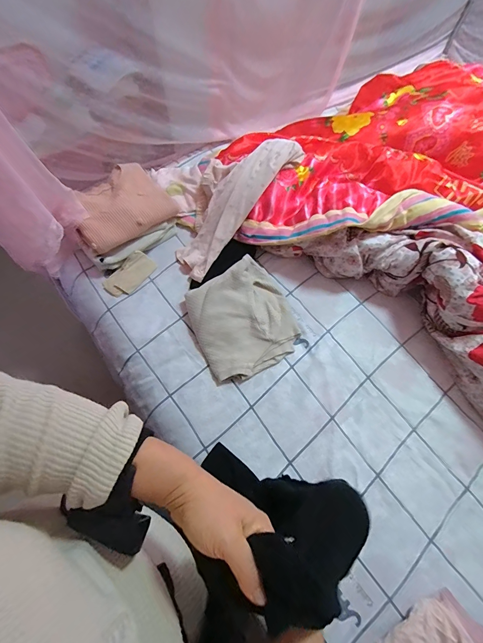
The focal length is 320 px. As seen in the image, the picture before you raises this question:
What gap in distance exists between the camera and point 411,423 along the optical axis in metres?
0.778

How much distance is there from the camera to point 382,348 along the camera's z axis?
0.863m

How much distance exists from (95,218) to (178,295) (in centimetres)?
30.7

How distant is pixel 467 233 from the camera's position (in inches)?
31.29

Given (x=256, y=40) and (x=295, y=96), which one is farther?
(x=295, y=96)

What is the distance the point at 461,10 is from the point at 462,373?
5.521 ft

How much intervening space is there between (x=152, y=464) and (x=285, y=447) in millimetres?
527

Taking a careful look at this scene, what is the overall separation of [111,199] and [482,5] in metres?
1.847

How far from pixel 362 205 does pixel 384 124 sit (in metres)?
0.385

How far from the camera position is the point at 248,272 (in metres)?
0.862

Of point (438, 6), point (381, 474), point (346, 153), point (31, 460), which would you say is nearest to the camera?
point (31, 460)

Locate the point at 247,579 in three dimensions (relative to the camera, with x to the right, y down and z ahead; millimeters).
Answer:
(5, 203, 248)

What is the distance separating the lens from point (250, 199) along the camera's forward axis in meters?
0.878

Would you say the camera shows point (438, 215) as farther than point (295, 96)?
No

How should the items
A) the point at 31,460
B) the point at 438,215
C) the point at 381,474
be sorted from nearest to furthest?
the point at 31,460 → the point at 381,474 → the point at 438,215

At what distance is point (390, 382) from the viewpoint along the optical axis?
81.9cm

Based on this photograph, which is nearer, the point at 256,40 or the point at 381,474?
the point at 381,474

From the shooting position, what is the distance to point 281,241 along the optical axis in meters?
0.887

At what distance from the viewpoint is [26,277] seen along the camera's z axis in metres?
1.887

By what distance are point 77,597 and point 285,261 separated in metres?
0.877

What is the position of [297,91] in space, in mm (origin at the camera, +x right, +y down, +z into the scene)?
(202, -831, 1139)

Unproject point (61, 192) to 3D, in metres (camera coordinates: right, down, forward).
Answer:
(-0.461, -0.331, 0.809)

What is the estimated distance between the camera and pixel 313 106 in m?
1.203
